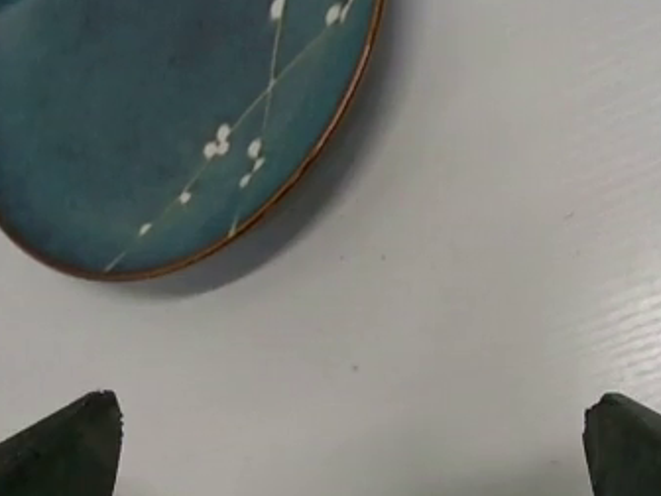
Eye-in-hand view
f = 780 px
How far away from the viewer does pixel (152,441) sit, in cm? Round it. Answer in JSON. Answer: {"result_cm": 31}
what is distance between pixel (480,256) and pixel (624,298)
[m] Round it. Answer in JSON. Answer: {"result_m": 0.05}
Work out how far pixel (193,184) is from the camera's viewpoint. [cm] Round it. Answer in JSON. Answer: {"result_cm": 30}
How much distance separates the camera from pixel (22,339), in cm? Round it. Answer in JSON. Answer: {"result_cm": 35}
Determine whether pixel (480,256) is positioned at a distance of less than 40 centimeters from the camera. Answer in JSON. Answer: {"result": true}
